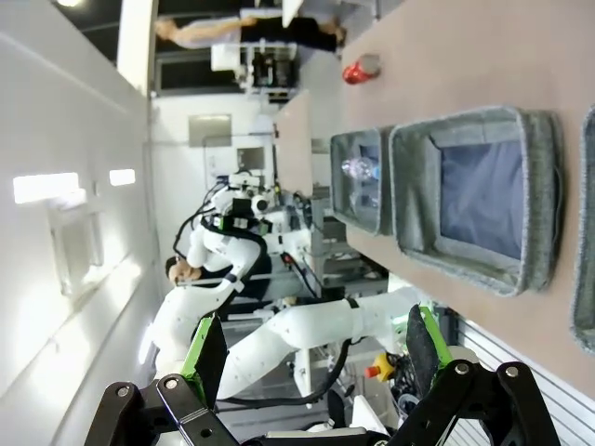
The point at (420,59) appears at a camera distance of 0.57 meters.
In this image, the depth of the red can @ (361,70) is roughly 0.72 meters.
Relative to the camera, the point at (530,190) is deeper than the point at (204,401) by 0.19 meters.
A string stretched from the point at (314,165) to the red can @ (361,70) would measure 1.09 meters.
Between the point at (219,91) and the point at (54,107), the one that lies farther from the camera is the point at (219,91).
The point at (314,165) is at a depth of 1.81 meters.
